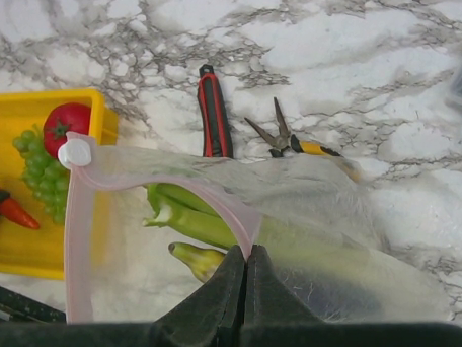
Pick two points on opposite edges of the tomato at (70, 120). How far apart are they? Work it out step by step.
Real size ≈ 7.4 cm
Edge pixels: (44, 143), (87, 107)
Size in the image = √((87 − 44)² + (143 − 107)²) = 56 px
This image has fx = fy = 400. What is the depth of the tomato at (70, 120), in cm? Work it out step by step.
Depth = focal length × real size ÷ size in the image = 400 × 7.4 ÷ 56 = 52.9 cm
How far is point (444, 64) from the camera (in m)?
0.46
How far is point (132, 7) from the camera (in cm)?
58.6
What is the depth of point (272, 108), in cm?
50.8
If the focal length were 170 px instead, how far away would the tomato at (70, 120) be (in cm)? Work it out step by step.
Depth = focal length × real size ÷ size in the image = 170 × 7.4 ÷ 56 = 22.5 cm
